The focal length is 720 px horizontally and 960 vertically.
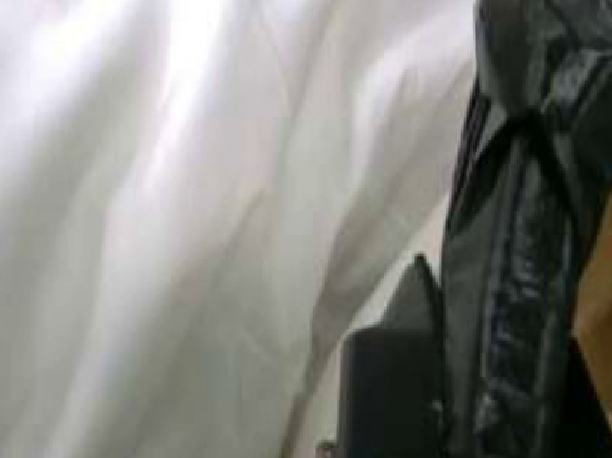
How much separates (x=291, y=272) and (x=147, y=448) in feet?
0.220

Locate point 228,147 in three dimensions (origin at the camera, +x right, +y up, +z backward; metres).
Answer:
(-0.021, 0.017, -0.211)

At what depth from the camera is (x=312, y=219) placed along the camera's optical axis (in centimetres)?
26.1

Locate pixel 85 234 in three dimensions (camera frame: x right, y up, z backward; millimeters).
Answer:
(-53, -1, -182)

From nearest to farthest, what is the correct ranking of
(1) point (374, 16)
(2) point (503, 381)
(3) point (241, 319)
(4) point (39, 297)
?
(2) point (503, 381), (4) point (39, 297), (3) point (241, 319), (1) point (374, 16)

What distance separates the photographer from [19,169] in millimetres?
168

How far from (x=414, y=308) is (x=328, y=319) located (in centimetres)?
16.6

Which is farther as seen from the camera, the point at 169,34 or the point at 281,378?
the point at 281,378

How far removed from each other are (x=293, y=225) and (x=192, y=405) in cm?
5.8

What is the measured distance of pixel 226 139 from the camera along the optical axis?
21.1cm

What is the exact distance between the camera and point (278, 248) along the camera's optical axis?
247mm

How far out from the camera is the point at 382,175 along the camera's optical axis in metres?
0.306

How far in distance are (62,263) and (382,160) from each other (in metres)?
0.158

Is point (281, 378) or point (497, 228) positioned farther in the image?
point (281, 378)

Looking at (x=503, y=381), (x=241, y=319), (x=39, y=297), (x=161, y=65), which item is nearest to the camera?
(x=503, y=381)

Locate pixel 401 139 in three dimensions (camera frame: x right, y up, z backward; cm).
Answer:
(4.4, 3.0, -32.5)

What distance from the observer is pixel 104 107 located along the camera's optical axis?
0.618 feet

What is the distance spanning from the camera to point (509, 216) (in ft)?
0.242

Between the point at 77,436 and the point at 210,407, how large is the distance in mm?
65

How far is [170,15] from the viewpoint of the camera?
20.9cm

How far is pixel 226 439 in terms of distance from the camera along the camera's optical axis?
25.5 cm

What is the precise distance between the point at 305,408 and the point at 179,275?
0.317 ft

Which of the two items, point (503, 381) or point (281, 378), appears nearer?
point (503, 381)
